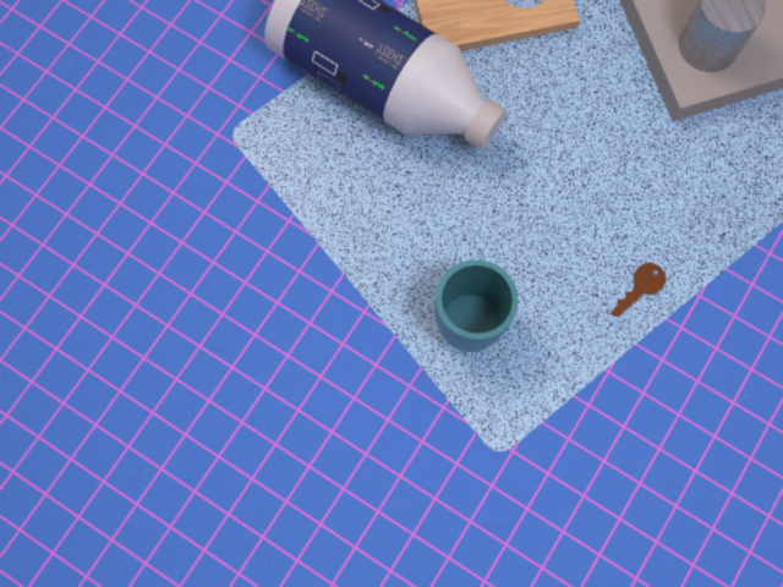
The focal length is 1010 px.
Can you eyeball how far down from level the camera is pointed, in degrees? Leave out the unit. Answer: 74
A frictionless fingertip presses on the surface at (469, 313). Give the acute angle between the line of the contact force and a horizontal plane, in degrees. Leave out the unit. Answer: 90
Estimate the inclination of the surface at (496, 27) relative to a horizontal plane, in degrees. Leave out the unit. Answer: 0
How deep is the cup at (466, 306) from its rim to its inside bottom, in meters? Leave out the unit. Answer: 0.05
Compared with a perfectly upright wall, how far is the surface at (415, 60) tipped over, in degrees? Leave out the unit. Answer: 85
